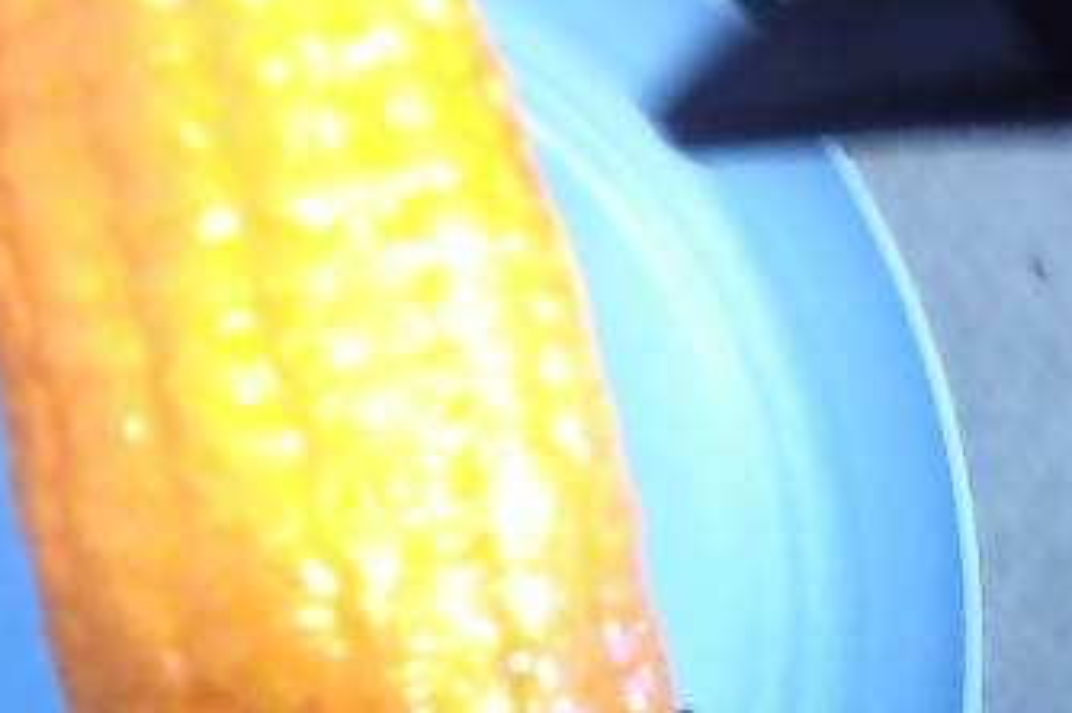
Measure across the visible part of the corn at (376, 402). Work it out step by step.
True span ~ 4.1 cm
Endpoints: (18, 493), (594, 347)
Span in pixels = sqrt((594 - 18)**2 + (493 - 347)**2) = 594 px
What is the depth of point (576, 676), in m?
0.094
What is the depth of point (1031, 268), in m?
0.377
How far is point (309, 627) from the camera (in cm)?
8.9
